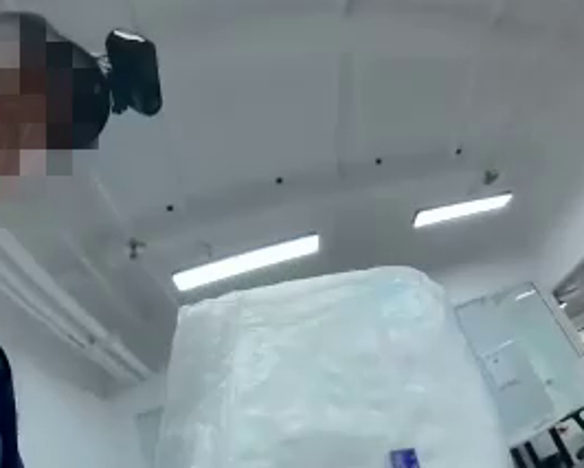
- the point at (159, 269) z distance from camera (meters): 3.36
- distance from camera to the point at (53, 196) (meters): 2.54
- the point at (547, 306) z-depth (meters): 3.68
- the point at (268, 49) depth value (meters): 2.52
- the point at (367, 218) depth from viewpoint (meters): 3.83
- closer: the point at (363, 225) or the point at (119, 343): point at (119, 343)
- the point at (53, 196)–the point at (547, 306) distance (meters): 5.62
